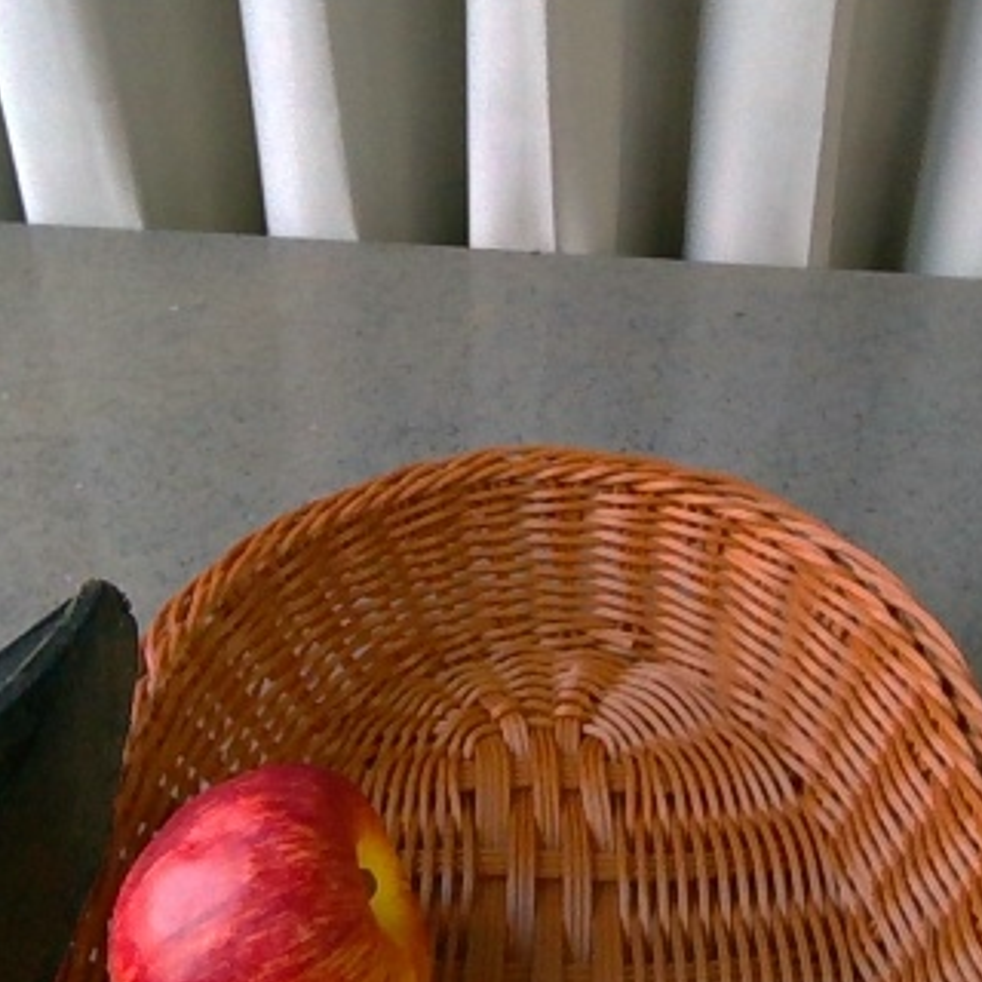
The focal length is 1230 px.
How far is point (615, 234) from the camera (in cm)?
71.0
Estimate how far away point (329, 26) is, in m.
0.63
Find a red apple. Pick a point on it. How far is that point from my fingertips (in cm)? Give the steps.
Where the fingertips would meet: at (615, 629), depth ≈ 10.2 cm
Red apple: at (262, 931), depth ≈ 24.8 cm
Forward = object depth - fingertip depth = 24.8 - 10.2 = 14.6 cm
Right of the fingertips ≈ -5.9 cm
Down from the fingertips ≈ 9.2 cm
Total distance = √(forward² + right² + down²) = √(14.6² + (-5.9)² + 9.2²) = 18.2 cm
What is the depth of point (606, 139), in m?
0.67
